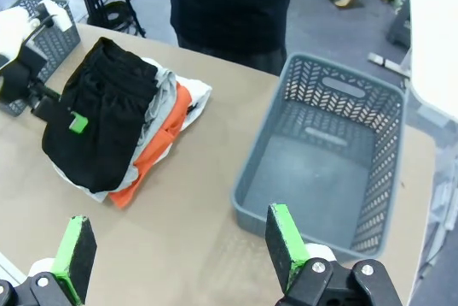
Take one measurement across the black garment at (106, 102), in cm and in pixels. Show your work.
Physical size: about 22.3 cm
Edge pixels: (71, 180), (130, 53)
Apparent size = sqrt((130 - 71)^2 + (180 - 53)^2) = 140 px
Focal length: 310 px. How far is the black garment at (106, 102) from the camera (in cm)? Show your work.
Distance from the camera = focal length * physical size / apparent size = 310 * 22.3 / 140 = 49.4 cm
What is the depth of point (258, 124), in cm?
59.3
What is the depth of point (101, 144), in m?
0.445
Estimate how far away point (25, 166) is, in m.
0.595
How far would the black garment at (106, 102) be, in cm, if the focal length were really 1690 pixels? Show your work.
Distance from the camera = focal length * physical size / apparent size = 1690 * 22.3 / 140 = 269.2 cm
